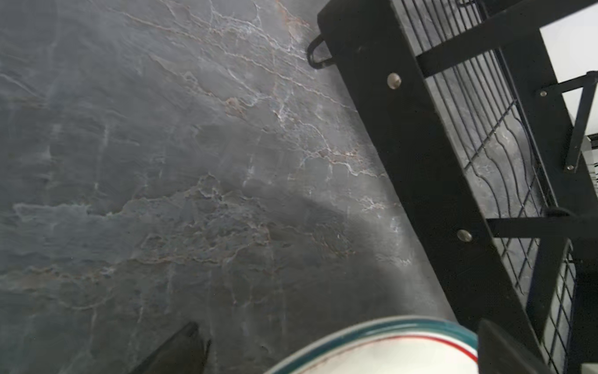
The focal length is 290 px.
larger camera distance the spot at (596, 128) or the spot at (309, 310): spot at (596, 128)
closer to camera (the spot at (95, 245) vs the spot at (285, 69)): spot at (95, 245)
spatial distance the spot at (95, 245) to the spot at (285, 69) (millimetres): 127
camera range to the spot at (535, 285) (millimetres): 152
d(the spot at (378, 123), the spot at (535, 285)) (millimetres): 125
